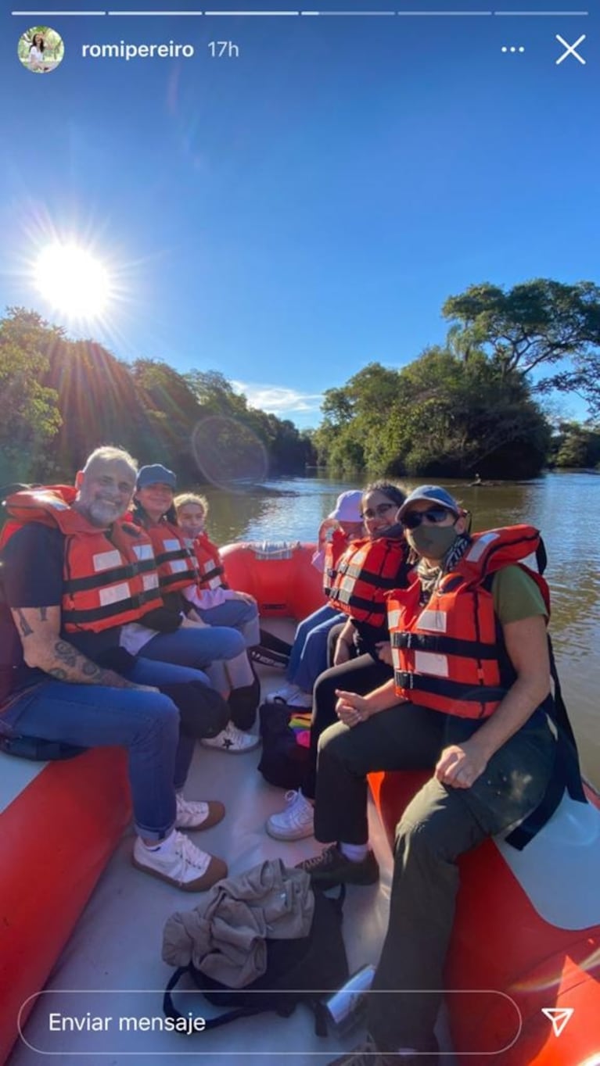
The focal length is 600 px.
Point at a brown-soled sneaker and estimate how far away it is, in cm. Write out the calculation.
Position in the image: (179, 863)
Opposite edges: (134, 852), (227, 875)
Apparent size = sqrt((227 - 134)**2 + (875 - 852)**2) = 96 px
Actual size ~ 27.1 cm
Depth = focal length * actual size / apparent size = 600 * 27.1 / 96 = 169.4 cm
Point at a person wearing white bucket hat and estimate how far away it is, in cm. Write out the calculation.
Position in the image: (327, 615)
Opposite edges: (292, 705), (350, 489)
Apparent size = sqrt((350 - 292)**2 + (705 - 489)**2) = 224 px
Actual size ~ 103.4 cm
Depth = focal length * actual size / apparent size = 600 * 103.4 / 224 = 277.0 cm
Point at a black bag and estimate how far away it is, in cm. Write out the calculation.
Position in the image: (282, 974)
Opposite edges: (169, 1017), (344, 946)
Apparent size = sqrt((344 - 169)**2 + (1017 - 946)**2) = 189 px
Actual size ~ 44.1 cm
Depth = focal length * actual size / apparent size = 600 * 44.1 / 189 = 140.0 cm
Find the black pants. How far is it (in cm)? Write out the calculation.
Position in the image: (424, 841)
Opposite edges: (395, 1049), (440, 717)
Apparent size = sqrt((440 - 395)**2 + (1049 - 717)**2) = 335 px
Actual size ~ 73.4 cm
Depth = focal length * actual size / apparent size = 600 * 73.4 / 335 = 131.5 cm
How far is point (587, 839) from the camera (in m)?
1.295
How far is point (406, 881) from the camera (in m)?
1.276
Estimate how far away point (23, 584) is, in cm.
159.4
